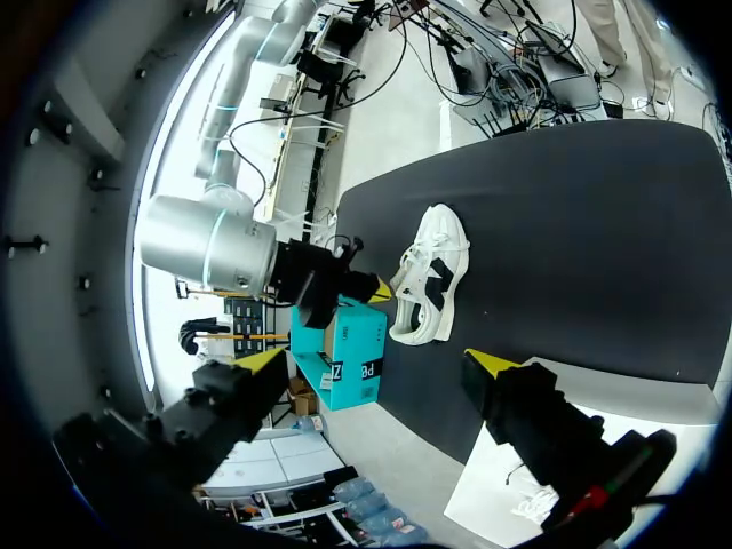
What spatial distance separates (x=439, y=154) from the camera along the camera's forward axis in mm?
520

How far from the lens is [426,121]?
1.611 meters

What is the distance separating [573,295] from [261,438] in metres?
3.687

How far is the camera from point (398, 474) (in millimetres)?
1571

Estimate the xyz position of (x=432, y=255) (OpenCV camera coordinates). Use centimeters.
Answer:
(11.6, -2.5, 44.6)

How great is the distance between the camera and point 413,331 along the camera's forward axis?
0.494m

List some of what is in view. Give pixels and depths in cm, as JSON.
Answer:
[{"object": "shoe", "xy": [430, 291], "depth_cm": 43.5}]

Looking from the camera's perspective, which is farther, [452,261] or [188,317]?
[188,317]

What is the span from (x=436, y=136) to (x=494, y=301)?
1.546 m

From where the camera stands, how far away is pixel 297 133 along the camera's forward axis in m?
3.210

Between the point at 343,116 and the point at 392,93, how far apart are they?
1.140m

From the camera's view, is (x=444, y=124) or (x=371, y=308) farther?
(x=444, y=124)

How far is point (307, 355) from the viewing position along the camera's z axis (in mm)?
919

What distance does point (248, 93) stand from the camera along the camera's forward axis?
8.576ft

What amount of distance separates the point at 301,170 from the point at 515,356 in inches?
143.93

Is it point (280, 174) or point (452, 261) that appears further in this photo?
point (280, 174)

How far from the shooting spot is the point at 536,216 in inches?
12.94

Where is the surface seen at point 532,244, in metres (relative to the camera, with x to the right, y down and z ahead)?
(0.268, -0.041, 0.337)
